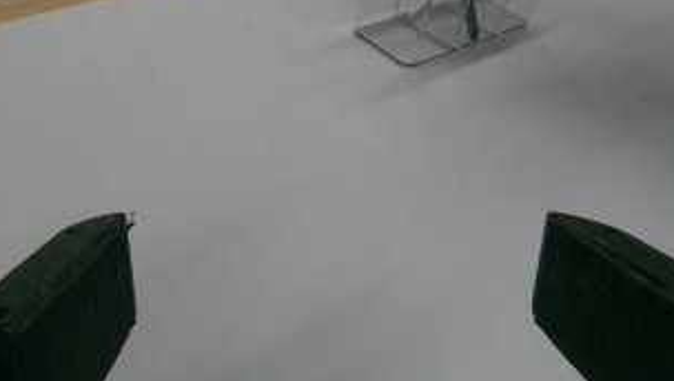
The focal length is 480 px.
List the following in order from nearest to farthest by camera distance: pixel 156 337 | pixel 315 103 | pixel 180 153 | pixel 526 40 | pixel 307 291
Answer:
pixel 156 337 < pixel 307 291 < pixel 180 153 < pixel 315 103 < pixel 526 40

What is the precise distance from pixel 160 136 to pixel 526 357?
201 millimetres

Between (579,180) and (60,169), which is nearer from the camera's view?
(60,169)

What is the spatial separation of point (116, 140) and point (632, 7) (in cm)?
40.7

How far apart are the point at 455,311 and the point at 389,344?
3.2cm

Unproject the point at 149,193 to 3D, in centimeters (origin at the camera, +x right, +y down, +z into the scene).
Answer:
(-9.0, 0.2, 22.3)

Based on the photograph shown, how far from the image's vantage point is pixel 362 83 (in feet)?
1.005

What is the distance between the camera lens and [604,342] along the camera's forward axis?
85mm

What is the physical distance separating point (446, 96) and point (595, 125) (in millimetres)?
85

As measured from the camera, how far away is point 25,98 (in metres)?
0.264

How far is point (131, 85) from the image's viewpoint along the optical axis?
282 mm

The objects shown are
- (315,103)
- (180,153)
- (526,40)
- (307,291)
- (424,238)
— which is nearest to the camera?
(307,291)

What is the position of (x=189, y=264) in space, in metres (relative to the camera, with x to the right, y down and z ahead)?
(-0.063, 0.032, 0.198)

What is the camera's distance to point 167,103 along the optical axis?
0.274 m

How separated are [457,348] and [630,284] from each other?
0.376 ft

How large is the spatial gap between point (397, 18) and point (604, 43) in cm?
16.4

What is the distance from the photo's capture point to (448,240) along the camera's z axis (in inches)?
8.77

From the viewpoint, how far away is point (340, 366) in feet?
0.572

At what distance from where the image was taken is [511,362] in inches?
7.24

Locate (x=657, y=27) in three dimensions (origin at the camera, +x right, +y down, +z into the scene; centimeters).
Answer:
(23.8, -12.2, 39.2)

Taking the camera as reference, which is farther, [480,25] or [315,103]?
[480,25]

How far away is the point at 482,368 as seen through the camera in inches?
7.10

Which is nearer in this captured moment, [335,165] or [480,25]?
[335,165]
